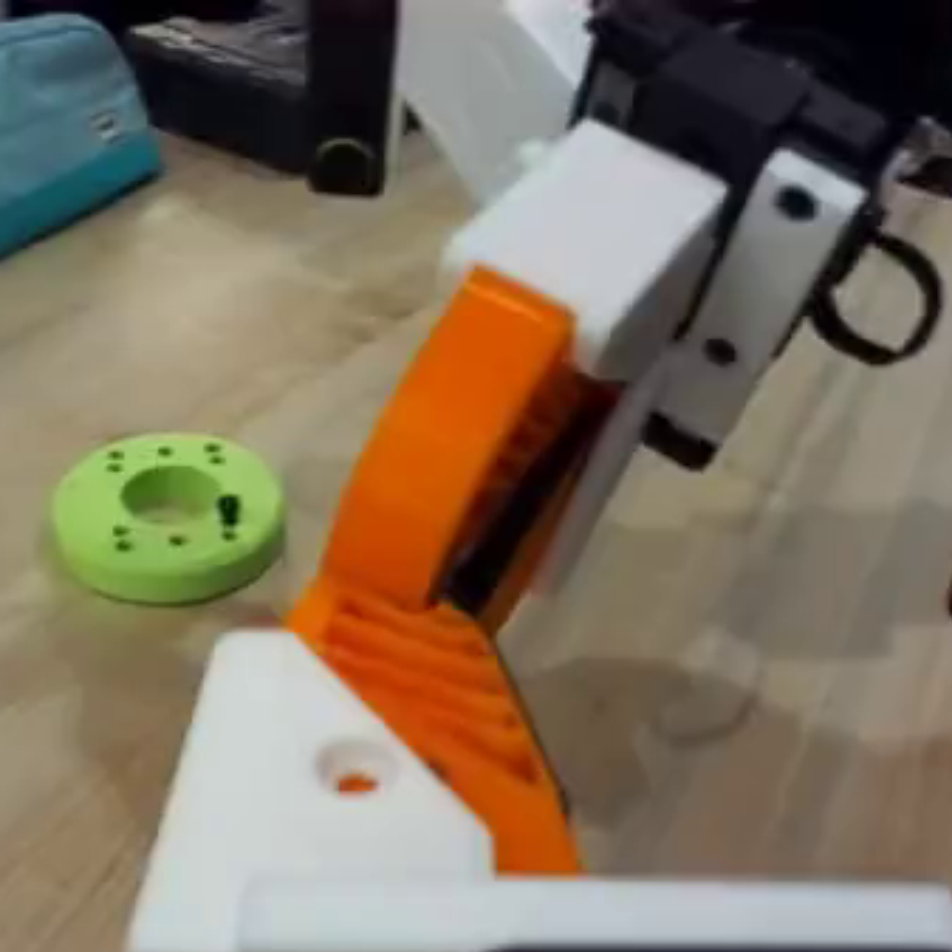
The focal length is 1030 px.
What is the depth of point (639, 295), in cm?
16.9
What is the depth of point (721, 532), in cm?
46.9
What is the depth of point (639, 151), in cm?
19.3
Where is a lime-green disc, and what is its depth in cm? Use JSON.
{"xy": [168, 507], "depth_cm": 42.3}
